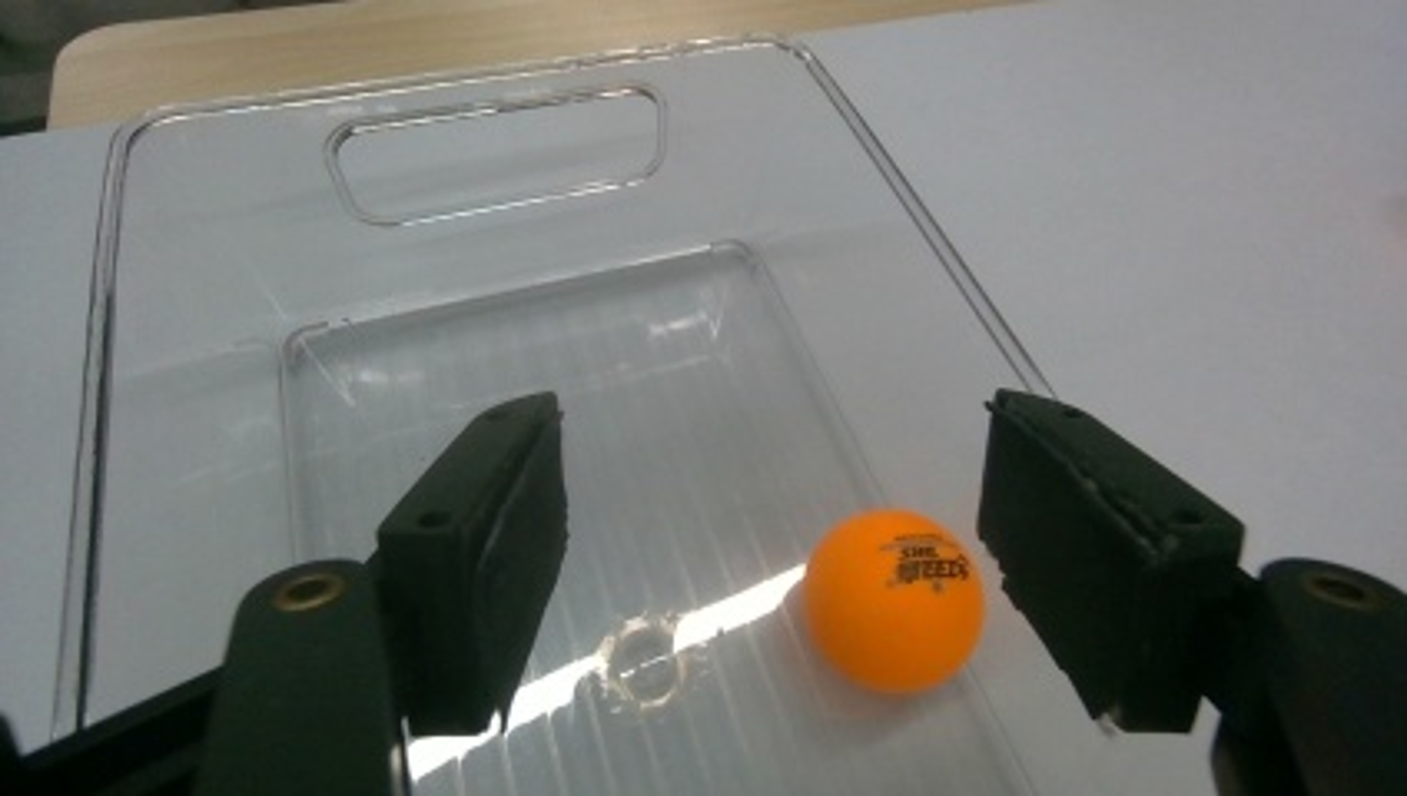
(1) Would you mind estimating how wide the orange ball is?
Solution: 3.8 centimeters
